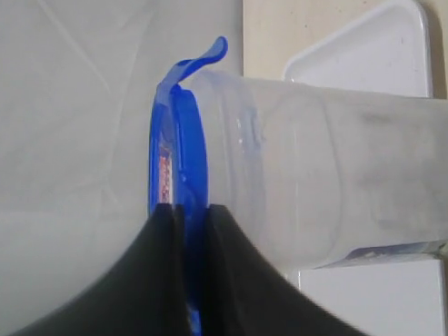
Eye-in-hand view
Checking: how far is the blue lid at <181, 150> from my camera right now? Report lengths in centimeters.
12.4 cm.

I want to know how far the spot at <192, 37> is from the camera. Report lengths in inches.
22.7 in.

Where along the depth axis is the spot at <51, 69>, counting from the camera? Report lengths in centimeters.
51.8 cm.

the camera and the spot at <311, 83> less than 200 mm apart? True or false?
False.

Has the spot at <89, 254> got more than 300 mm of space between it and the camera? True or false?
True.

